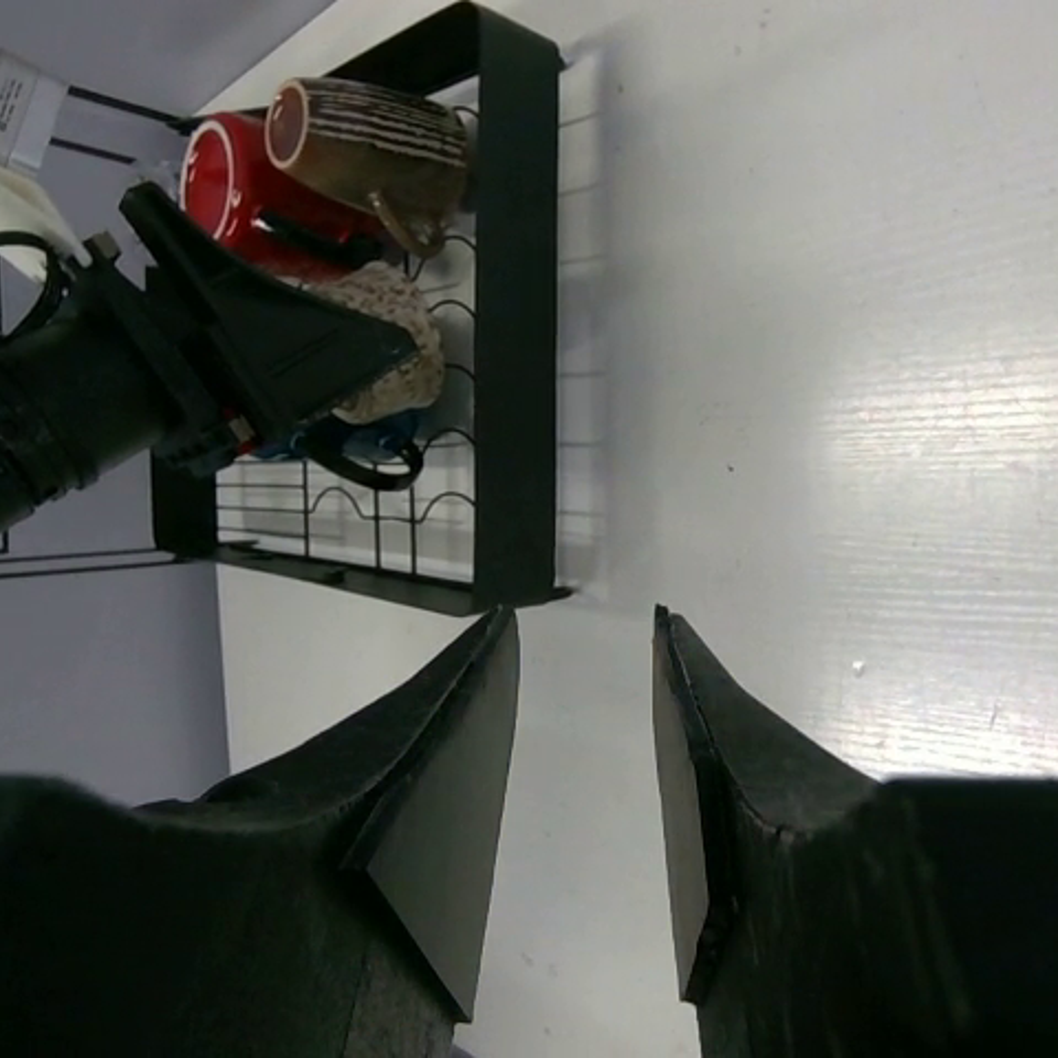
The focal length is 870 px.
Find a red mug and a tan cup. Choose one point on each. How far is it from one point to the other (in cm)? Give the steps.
Red mug: pixel (270, 219), depth ~ 46.0 cm
Tan cup: pixel (378, 148), depth ~ 42.2 cm
Gap in the image plane ~ 7.1 cm
Depth gap = 46.0 - 42.2 = 3.8 cm
Straight-line distance = sqrt(gap in the image plane**2 + depth gap**2) = sqrt(7.1**2 + 3.8**2) = 8.1 cm
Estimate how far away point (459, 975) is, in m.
0.103
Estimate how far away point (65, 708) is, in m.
0.705
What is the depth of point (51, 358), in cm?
30.3
